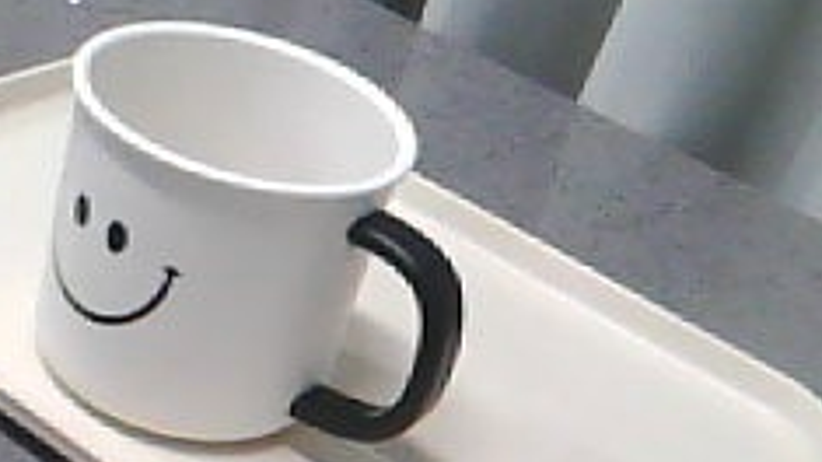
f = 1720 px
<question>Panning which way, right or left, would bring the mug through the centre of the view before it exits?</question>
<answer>Left</answer>
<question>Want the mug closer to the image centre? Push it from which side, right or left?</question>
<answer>Left</answer>
